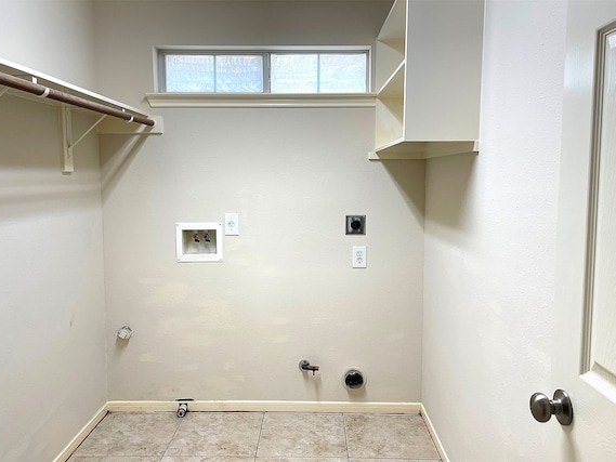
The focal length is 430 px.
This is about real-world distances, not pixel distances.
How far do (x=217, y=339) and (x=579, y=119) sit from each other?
215 cm

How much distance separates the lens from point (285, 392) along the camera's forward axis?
252 cm

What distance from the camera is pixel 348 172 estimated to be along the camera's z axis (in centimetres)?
238

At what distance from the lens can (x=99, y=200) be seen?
92.4 inches

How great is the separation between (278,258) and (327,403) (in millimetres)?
901

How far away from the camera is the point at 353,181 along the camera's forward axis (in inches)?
93.8

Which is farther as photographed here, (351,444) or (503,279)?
(351,444)

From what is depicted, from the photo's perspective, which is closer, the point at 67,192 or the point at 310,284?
the point at 67,192

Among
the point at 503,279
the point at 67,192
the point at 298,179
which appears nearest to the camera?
the point at 503,279

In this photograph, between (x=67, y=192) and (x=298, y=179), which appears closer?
(x=67, y=192)

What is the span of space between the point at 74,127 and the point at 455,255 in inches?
74.6

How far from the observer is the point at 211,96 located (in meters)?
2.30

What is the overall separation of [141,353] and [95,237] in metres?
0.72

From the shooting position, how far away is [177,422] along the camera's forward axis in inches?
94.3

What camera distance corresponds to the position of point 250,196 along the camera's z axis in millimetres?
2389

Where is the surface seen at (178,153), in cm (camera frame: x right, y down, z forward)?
(-72, -43, 236)

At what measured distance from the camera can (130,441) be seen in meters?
2.21

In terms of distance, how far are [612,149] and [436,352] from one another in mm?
1663

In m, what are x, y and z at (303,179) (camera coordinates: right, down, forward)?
(-0.02, -0.29, 2.38)

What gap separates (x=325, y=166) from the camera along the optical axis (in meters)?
2.38

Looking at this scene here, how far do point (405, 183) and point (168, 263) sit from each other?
1403mm

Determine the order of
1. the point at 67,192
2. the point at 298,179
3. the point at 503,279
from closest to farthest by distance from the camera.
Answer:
1. the point at 503,279
2. the point at 67,192
3. the point at 298,179

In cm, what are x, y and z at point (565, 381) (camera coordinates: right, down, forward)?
(50, 29, 84)
